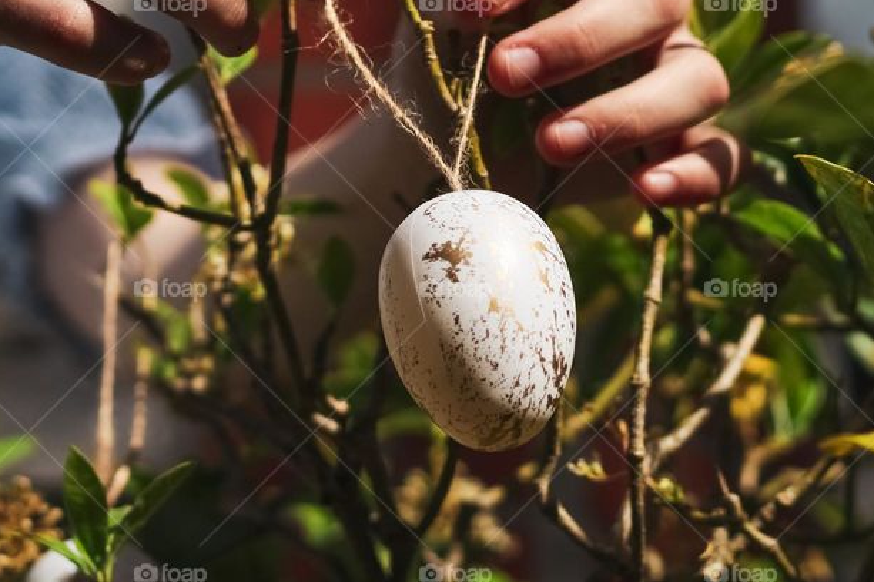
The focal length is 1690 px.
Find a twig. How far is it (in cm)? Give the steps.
Location: (107, 361)
Edge pixels: (101, 475), (116, 238)
Apparent size = √((116 − 101)² + (475 − 238)²) = 237 px
Actual size ≈ 6.7 cm
Distance from the camera = focal length × actual size ÷ apparent size = 1690 × 6.7 ÷ 237 = 47.8 cm
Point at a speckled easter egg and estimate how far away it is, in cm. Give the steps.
Location: (479, 317)
Edge pixels: (456, 191), (505, 448)
Apparent size = √((505 − 456)² + (448 − 191)²) = 262 px
Actual size ≈ 5.7 cm
Distance from the camera = focal length × actual size ÷ apparent size = 1690 × 5.7 ÷ 262 = 36.8 cm
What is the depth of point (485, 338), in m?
0.365
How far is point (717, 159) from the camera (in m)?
0.449
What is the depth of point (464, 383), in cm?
36.6
